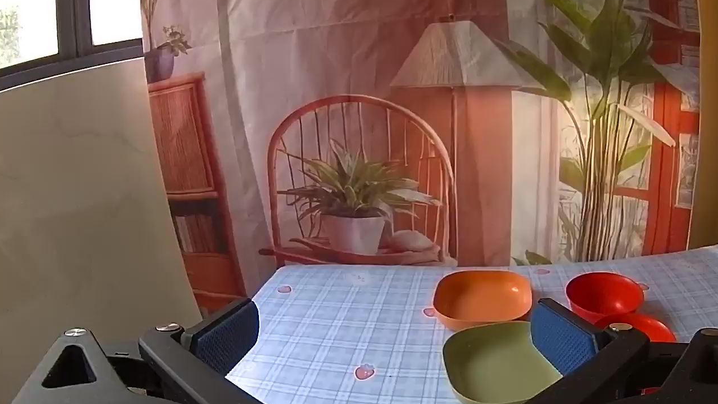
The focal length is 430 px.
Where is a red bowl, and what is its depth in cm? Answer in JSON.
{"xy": [597, 295], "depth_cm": 55.6}
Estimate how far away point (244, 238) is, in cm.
93.5
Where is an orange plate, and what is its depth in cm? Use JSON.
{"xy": [468, 298], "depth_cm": 62.9}
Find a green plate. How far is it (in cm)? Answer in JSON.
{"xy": [493, 364], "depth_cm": 46.5}
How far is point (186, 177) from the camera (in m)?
0.91
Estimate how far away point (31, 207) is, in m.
0.74
